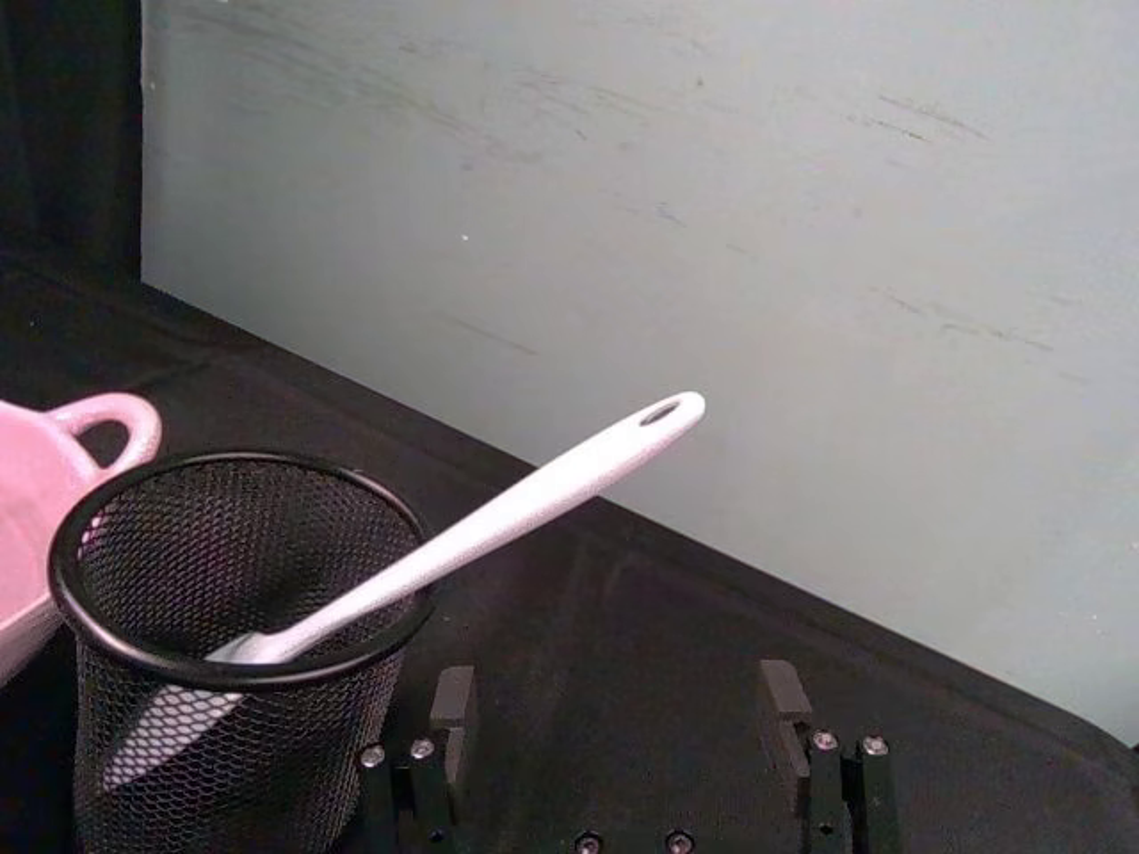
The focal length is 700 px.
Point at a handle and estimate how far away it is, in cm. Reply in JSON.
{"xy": [575, 475], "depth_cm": 16.5}
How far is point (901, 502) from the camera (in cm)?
70.1
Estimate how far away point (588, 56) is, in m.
0.640
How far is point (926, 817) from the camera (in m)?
0.303
